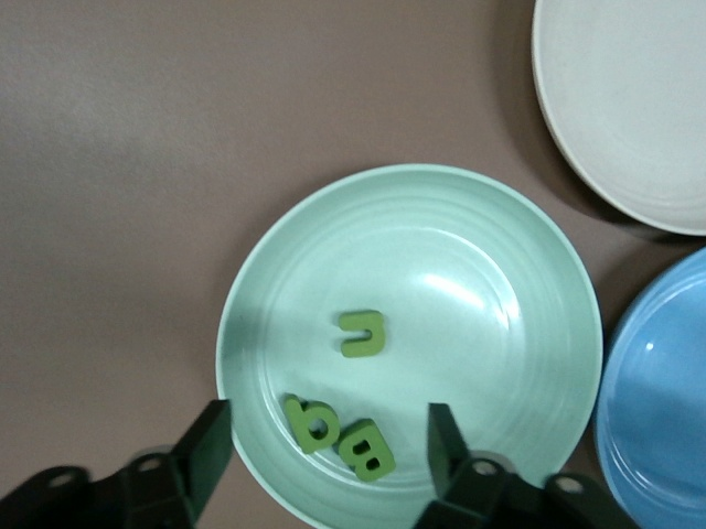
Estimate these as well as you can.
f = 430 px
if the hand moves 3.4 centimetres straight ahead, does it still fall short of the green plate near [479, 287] Yes
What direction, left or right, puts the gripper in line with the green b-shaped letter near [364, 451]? Right
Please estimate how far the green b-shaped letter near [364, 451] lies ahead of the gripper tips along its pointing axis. 7 centimetres
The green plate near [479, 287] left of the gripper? No
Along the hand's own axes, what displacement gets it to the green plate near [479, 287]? 8 centimetres to the right, 5 centimetres up, 8 centimetres forward
